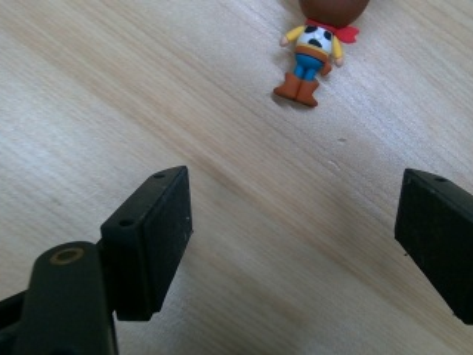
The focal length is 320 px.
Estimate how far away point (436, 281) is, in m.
0.079
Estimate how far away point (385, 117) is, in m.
0.121
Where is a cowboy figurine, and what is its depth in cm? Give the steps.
Location: (318, 37)
Edges: (290, 32), (341, 56)
Size in the image = √((341 − 290)² + (56 − 32)²) = 56 px
True size ≈ 1.9 cm
Distance = focal length × true size ÷ size in the image = 320 × 1.9 ÷ 56 = 10.9 cm
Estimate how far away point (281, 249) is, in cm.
11.7
